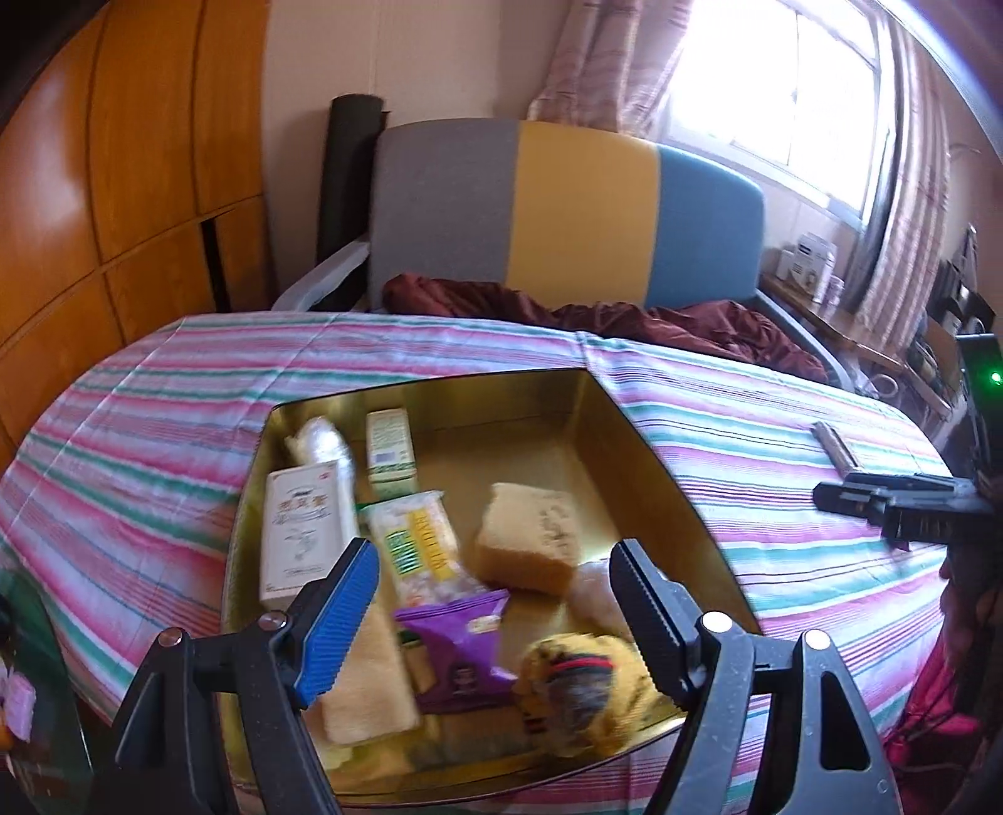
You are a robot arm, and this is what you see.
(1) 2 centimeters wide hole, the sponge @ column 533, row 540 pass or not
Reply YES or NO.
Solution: NO
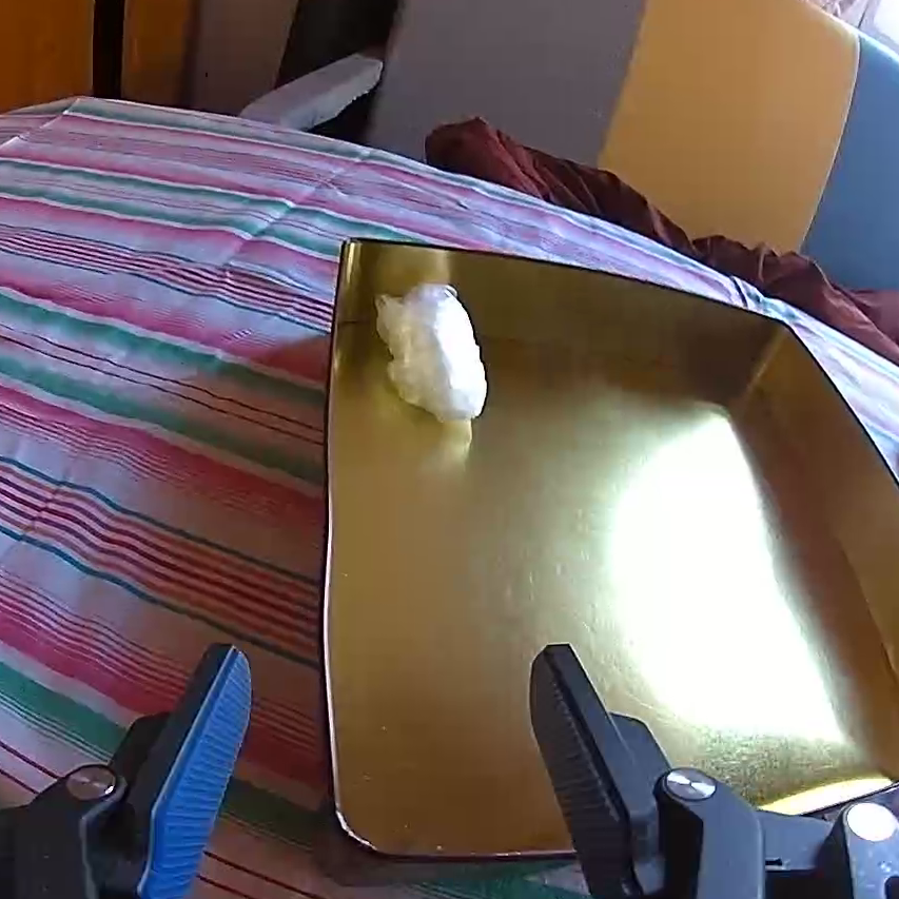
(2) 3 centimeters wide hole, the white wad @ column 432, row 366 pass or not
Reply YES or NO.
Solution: NO
